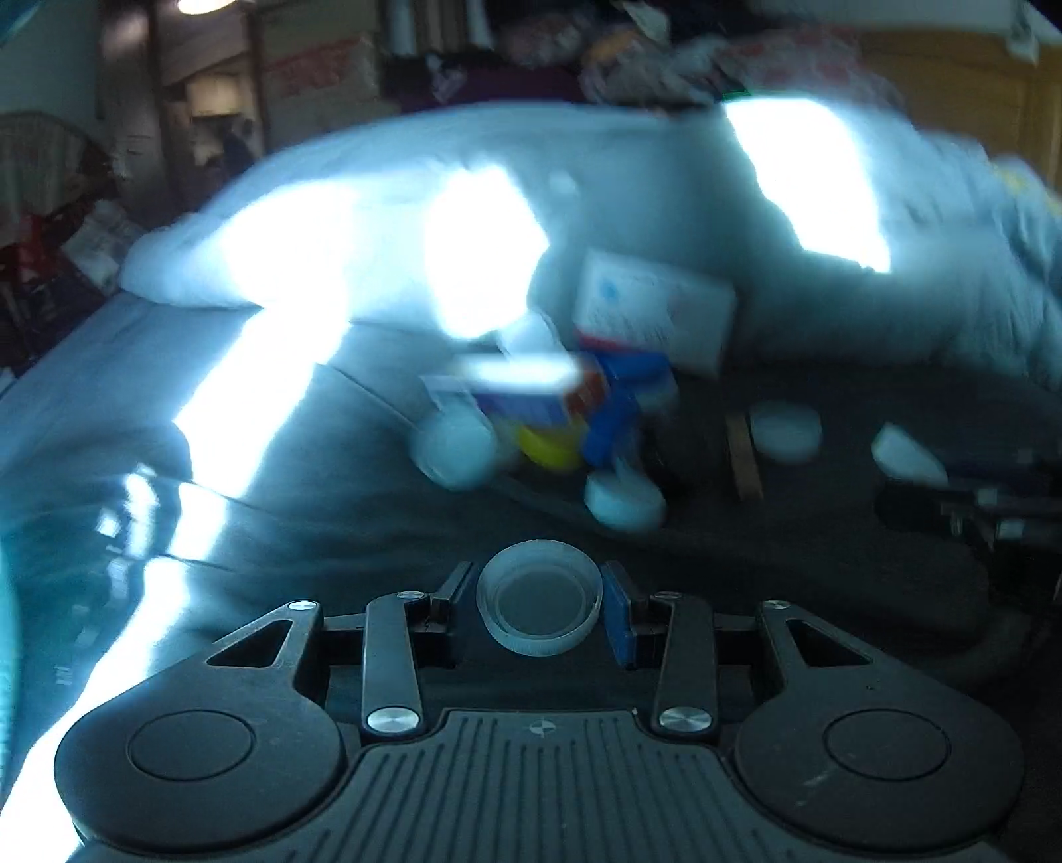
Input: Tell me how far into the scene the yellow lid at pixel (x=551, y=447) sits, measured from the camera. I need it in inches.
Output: The yellow lid at pixel (x=551, y=447) sits about 10.0 inches away.
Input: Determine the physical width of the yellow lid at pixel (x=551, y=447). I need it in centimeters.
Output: I'd put it at 3.1 centimeters.
